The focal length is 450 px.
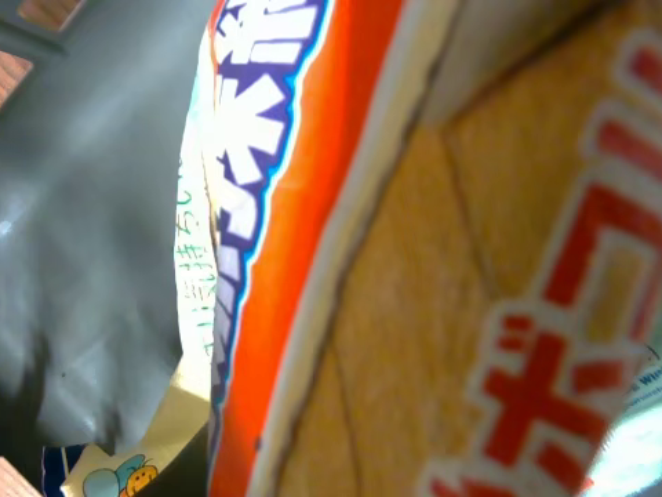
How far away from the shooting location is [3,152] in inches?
4.89

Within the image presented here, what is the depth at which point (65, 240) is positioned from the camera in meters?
0.14

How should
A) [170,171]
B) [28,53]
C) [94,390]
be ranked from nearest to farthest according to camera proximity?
[28,53] → [170,171] → [94,390]

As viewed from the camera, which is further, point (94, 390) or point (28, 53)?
point (94, 390)

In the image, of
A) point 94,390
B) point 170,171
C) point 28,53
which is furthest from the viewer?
point 94,390

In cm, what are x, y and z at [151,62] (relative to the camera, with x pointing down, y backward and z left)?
(-5.2, -12.2, 5.0)

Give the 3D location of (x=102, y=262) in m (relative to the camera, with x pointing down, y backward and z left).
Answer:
(0.005, -0.139, 0.073)

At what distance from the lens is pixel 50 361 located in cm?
15.0

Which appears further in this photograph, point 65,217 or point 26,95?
point 65,217

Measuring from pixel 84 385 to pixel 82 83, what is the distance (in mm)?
99

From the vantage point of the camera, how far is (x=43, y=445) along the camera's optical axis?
0.15 metres

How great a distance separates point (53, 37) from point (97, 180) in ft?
0.13

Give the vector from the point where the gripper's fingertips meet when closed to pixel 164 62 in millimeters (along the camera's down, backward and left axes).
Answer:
(-85, -27, 42)

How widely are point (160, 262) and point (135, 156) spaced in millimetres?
33

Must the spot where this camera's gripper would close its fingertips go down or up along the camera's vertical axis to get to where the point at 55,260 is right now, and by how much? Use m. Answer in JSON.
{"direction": "up", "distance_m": 0.030}

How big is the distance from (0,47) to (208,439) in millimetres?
98

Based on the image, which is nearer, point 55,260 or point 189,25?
point 189,25

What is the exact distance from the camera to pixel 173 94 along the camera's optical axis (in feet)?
0.41

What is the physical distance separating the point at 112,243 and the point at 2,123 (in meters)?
0.04

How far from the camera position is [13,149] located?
0.413ft

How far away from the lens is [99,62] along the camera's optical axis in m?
0.12

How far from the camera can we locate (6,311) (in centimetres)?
14.6

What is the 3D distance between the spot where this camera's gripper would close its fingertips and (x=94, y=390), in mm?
97

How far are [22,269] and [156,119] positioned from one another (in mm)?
69

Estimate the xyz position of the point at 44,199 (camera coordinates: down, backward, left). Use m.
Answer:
(-0.015, -0.136, 0.089)

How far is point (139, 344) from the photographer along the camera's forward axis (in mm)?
145
